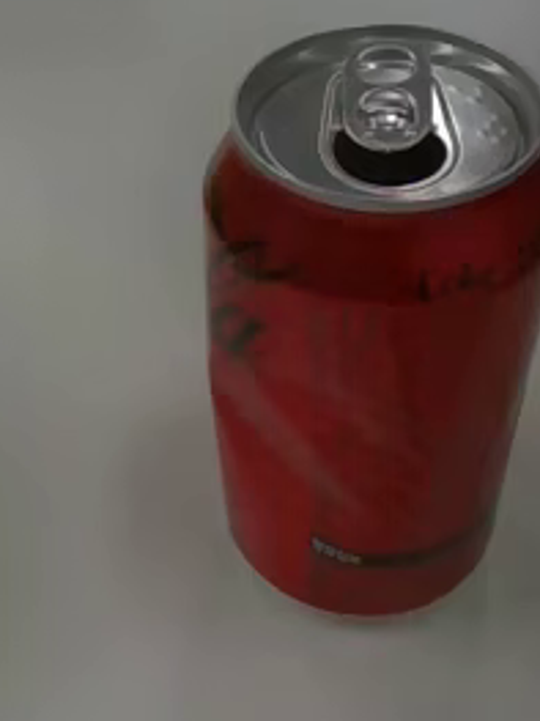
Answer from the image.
- proximity winner the point at (119, 245) vs the point at (28, 697): The point at (28, 697)
- lens-to-point at (237, 28) distance: 0.451 m
- the can at (385, 338) distance from lens: 0.187 m
- Distance (the can at (385, 338), the point at (344, 516)): 0.055 m
- lens-to-point at (445, 289) distance: 0.181 m
